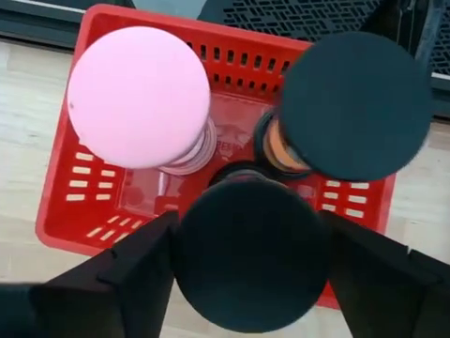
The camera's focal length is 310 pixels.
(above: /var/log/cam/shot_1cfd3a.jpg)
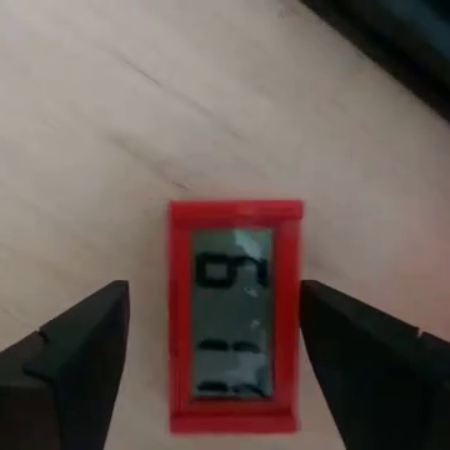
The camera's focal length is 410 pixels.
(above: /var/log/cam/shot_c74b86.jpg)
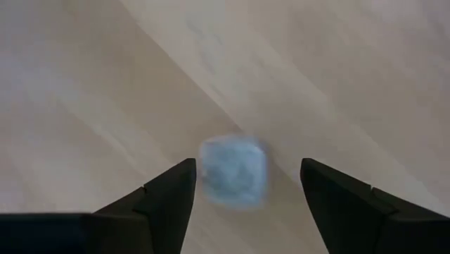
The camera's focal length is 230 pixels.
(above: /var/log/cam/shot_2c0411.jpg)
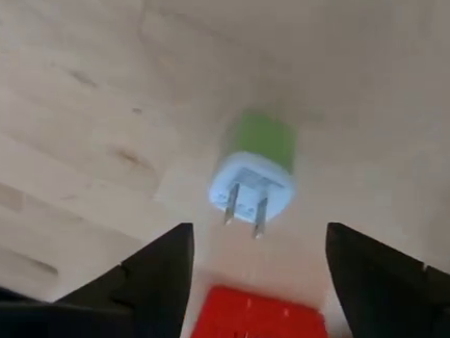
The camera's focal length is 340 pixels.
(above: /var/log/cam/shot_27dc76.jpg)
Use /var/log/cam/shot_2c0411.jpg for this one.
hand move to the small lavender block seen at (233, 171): 0.6 centimetres to the left, then 1.2 centimetres down, then 1.7 centimetres forward
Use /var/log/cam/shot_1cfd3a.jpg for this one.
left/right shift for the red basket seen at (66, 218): 8.3 centimetres to the left
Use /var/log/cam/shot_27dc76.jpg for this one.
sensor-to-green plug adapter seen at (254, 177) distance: 13.0 centimetres
